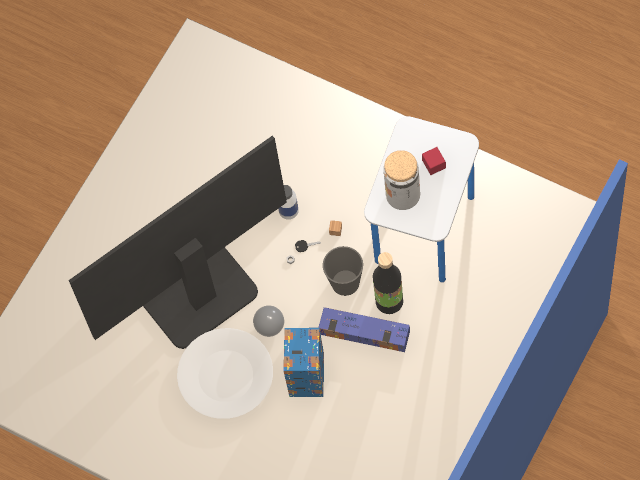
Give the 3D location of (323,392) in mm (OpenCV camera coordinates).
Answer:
(7, 322, 4817)

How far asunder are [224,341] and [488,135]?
1.164 meters

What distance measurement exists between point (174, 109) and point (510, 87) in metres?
1.048

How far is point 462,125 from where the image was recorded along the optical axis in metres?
5.740

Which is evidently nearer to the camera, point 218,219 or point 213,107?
point 218,219

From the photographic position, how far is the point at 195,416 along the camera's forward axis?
15.804ft

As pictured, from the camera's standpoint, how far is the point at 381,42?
5851 mm

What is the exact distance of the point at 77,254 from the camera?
4.986 m

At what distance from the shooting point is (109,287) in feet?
15.074

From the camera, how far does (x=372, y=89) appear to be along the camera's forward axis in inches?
228.27

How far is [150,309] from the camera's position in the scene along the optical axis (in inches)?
193.37

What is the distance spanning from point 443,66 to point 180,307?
1.240 meters

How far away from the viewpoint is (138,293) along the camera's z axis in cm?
470.8

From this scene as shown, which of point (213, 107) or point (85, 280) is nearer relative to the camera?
point (85, 280)

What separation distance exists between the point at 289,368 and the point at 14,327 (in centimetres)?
65.2

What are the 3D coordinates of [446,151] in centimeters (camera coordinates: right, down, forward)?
(26.3, -18.4, 474.0)

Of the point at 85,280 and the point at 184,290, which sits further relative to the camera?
the point at 184,290
